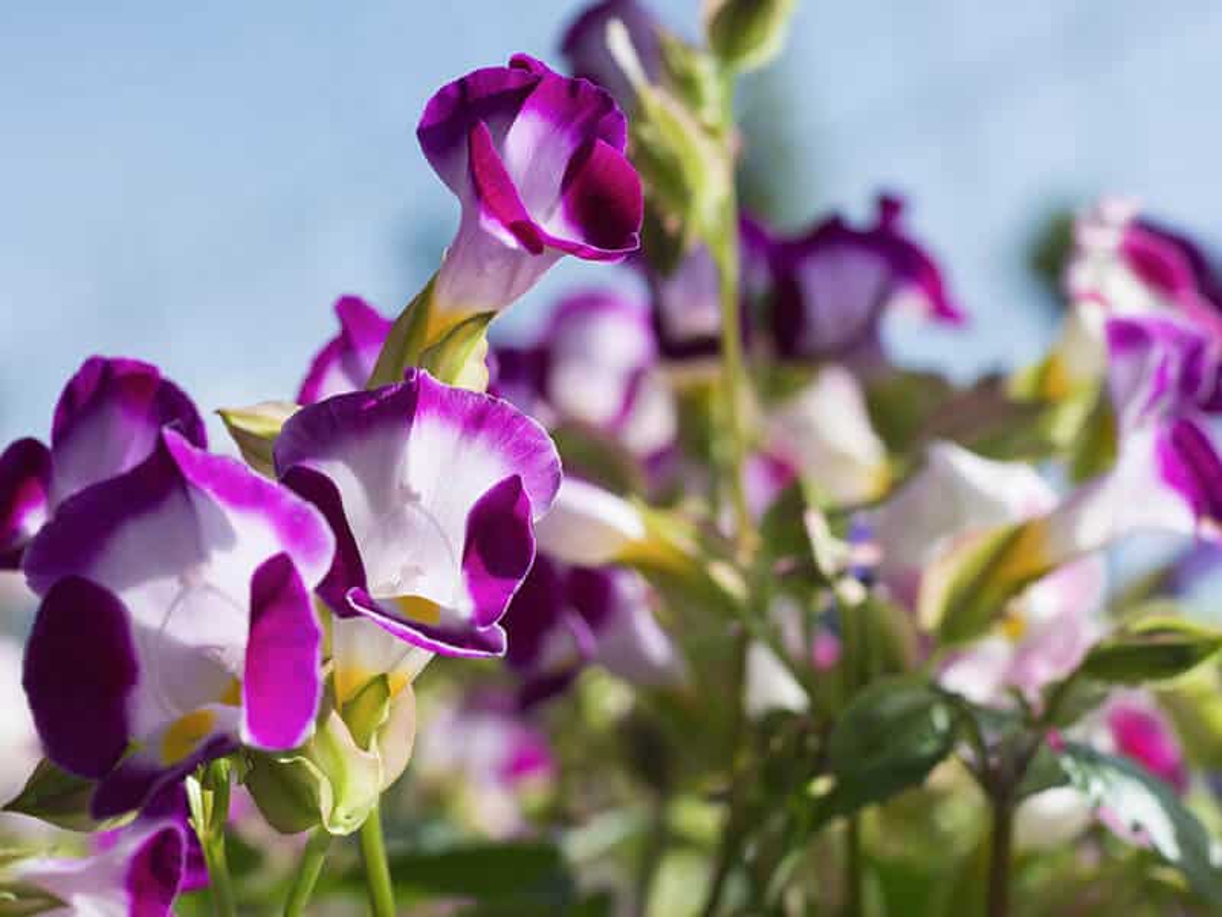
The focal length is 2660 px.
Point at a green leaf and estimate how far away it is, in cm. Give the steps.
Position in the image: (885, 745)
Edges: (813, 816), (938, 693)
Apparent size = sqrt((938 - 813)^2 + (816 - 693)^2) = 175 px
Real size: about 1.7 cm
Depth = focal length * real size / apparent size = 2660 * 1.7 / 175 = 25.8 cm
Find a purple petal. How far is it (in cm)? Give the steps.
Position in the image: (280, 659)
Edges: (278, 748), (283, 554)
Apparent size = sqrt((283 - 278)^2 + (748 - 554)^2) = 194 px
Real size: about 1.5 cm
Depth = focal length * real size / apparent size = 2660 * 1.5 / 194 = 20.6 cm
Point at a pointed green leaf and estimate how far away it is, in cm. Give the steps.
Position in the image: (405, 340)
Edges: (376, 387), (436, 275)
Apparent size = sqrt((436 - 376)^2 + (387 - 275)^2) = 127 px
Real size: about 1.1 cm
Depth = focal length * real size / apparent size = 2660 * 1.1 / 127 = 23.0 cm
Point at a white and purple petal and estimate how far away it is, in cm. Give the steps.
Position in the image: (425, 505)
Edges: (361, 395), (501, 651)
Apparent size = sqrt((501 - 361)^2 + (651 - 395)^2) = 292 px
Real size: about 2.4 cm
Depth = focal length * real size / apparent size = 2660 * 2.4 / 292 = 21.9 cm
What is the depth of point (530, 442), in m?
0.22
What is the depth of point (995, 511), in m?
0.31
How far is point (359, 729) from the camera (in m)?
0.22
